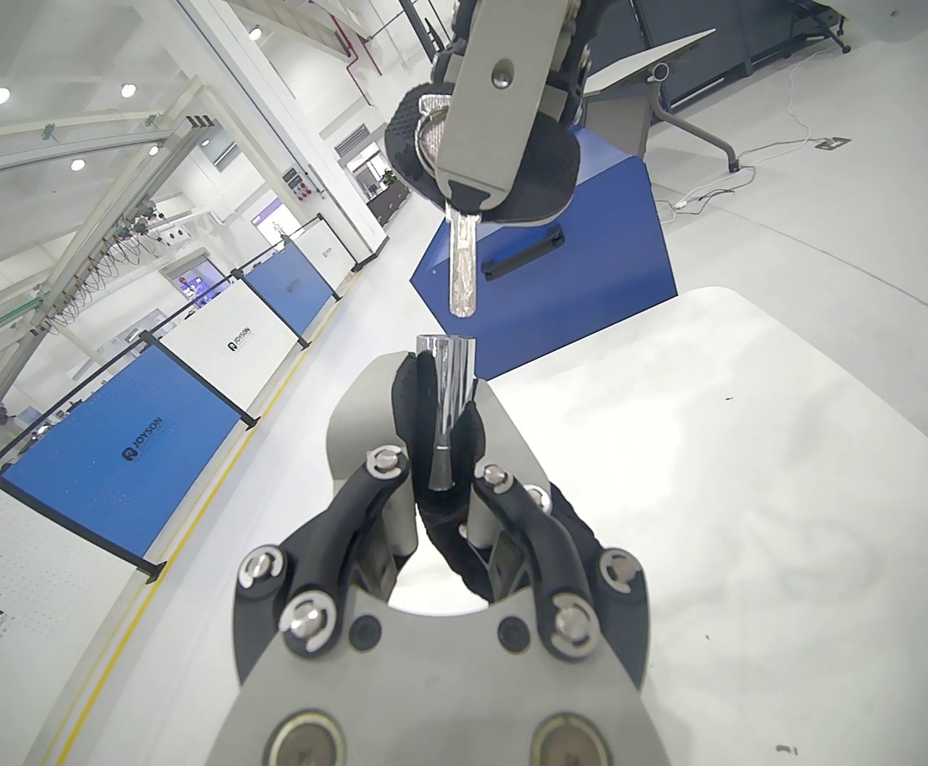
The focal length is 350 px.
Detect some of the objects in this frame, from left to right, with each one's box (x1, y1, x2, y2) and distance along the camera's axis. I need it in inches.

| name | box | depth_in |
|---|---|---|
| blue partition panel | [4, 347, 239, 556] | 90.9 |
| white partition panel | [162, 281, 297, 409] | 140.1 |
| blue partition panel | [246, 242, 333, 334] | 180.3 |
| white partition panel | [293, 221, 355, 289] | 216.1 |
| blue box | [410, 129, 676, 379] | 22.0 |
| white folding table | [582, 29, 740, 173] | 67.6 |

